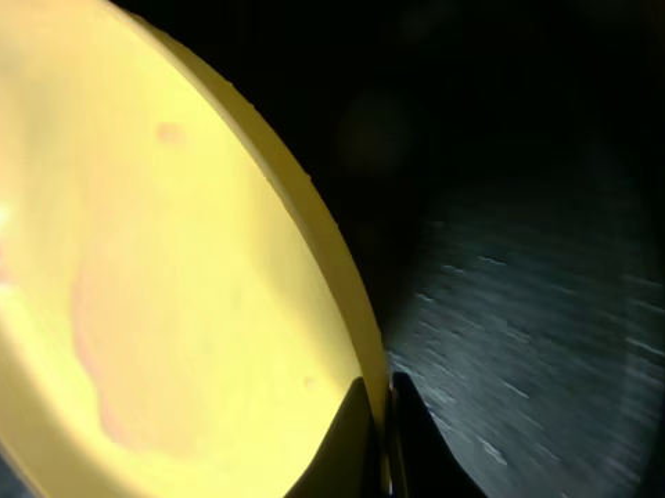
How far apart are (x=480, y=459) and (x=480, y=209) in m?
0.10

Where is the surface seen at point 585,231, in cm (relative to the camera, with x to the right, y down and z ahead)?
(7.9, -0.5, 13.4)

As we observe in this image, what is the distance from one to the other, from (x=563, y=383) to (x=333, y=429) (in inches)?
4.47

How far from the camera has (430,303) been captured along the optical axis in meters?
0.15

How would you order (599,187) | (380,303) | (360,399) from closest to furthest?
(360,399)
(599,187)
(380,303)

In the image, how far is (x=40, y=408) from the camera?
17.1 cm

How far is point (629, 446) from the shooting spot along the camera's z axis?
0.15m

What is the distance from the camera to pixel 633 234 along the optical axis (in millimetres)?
130

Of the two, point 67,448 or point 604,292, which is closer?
point 604,292

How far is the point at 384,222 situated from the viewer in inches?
5.86

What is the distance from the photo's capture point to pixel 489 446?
162 millimetres

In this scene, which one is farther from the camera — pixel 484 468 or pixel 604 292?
pixel 484 468

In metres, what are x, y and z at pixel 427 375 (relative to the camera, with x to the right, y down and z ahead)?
(0.035, 0.046, 0.160)

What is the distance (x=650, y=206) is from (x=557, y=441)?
8.9 cm

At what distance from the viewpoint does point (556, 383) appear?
5.90 inches

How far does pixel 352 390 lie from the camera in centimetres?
8.3

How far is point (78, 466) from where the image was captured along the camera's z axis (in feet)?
0.57

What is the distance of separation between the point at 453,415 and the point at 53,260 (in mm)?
146

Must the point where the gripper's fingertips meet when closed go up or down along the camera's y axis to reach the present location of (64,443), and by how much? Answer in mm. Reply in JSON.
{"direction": "down", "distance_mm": 38}

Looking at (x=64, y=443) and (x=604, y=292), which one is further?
(x=64, y=443)

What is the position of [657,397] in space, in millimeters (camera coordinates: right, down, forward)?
(108, 50, 140)

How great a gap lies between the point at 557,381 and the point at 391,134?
0.333ft

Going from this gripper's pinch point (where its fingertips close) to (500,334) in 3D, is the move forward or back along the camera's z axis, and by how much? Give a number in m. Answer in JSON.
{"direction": "forward", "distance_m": 0.056}

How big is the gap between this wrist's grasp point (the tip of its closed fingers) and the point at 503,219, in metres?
0.08

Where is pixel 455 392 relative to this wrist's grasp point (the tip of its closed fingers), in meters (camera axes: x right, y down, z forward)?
(0.037, 0.018, 0.065)

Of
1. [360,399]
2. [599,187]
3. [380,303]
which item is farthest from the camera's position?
[380,303]
